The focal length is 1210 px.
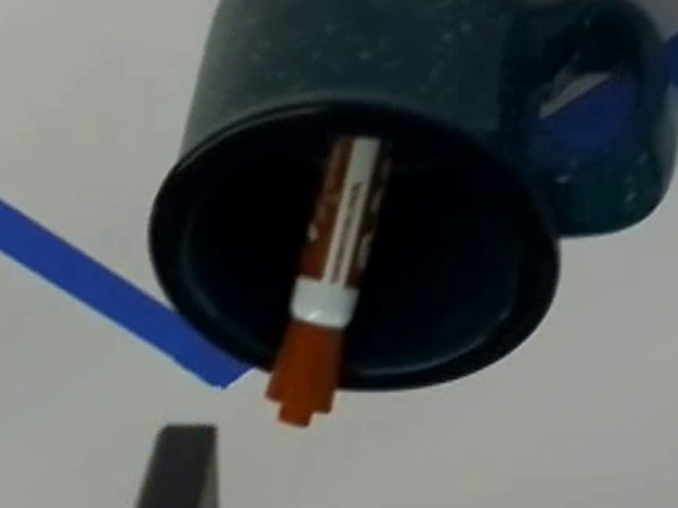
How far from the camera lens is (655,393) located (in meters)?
0.484

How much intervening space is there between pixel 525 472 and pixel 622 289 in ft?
0.408

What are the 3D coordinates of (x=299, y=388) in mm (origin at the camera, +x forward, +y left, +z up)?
(321, 11, -36)

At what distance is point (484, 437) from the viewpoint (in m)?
0.515

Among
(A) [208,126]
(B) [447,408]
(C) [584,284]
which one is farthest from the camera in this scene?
(B) [447,408]

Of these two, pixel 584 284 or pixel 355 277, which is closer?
pixel 355 277

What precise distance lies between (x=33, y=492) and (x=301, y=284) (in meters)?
0.305

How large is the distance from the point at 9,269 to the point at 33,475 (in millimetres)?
146

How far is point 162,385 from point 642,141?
10.58 inches

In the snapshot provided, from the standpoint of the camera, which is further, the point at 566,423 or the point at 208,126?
the point at 566,423

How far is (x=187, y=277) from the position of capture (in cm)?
31.1

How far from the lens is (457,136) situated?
0.889ft

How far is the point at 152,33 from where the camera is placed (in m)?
0.373

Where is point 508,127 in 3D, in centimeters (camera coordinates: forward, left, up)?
(28.7, -4.0, 2.9)

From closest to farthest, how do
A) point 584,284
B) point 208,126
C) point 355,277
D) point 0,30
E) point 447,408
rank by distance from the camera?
point 208,126
point 355,277
point 0,30
point 584,284
point 447,408

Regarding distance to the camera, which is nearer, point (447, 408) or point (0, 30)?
point (0, 30)

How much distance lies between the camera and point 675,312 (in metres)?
0.449

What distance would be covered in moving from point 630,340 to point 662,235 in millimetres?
58

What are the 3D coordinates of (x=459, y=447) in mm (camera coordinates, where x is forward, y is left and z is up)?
(523, -52, -84)

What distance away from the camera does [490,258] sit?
322 millimetres

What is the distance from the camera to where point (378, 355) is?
0.334 meters

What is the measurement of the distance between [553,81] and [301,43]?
0.083 metres

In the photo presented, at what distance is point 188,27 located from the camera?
14.54 inches
